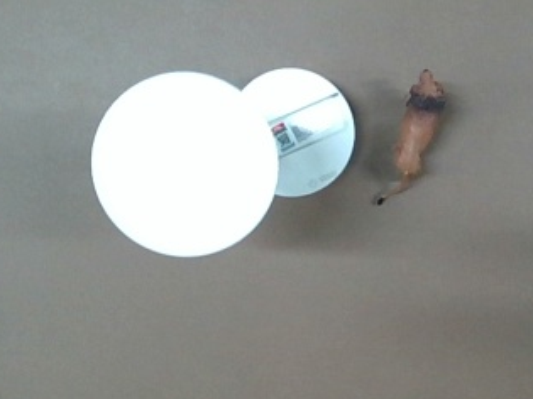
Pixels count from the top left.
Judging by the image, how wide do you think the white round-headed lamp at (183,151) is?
Around 0.118 m.

